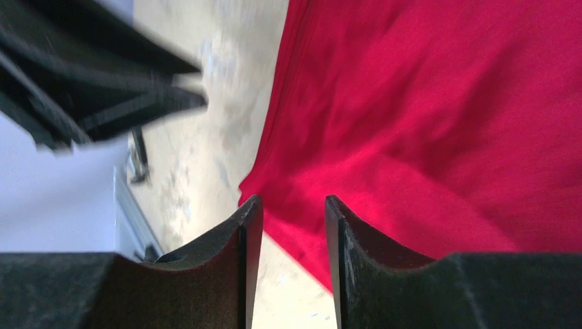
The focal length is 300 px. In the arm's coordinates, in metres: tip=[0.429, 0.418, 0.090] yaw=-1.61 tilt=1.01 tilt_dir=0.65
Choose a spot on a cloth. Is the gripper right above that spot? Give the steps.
Cloth: at (423, 125)
Where the gripper would land: (367, 179)
Offset right in the image ≈ 0.035 m
Offset up in the image ≈ 0.036 m
Image right, in the arm's axes = (cos(yaw), sin(yaw)) = (cos(-1.61), sin(-1.61)) = (-0.039, -0.999)
Image up, in the arm's axes = (-sin(yaw), cos(yaw)) = (0.999, -0.039)
Move = offset right × image right + offset up × image up = 0.035 × (-0.039, -0.999) + 0.036 × (0.999, -0.039) = (0.035, -0.036) m
Target = tip + move = (0.429, 0.418) + (0.035, -0.036) = (0.464, 0.382) m
Length of the move = √(0.035² + (-0.036)²) = 0.050 m
Lined up (within 0.02 m)? 0.050 ≥ 0.02, so no
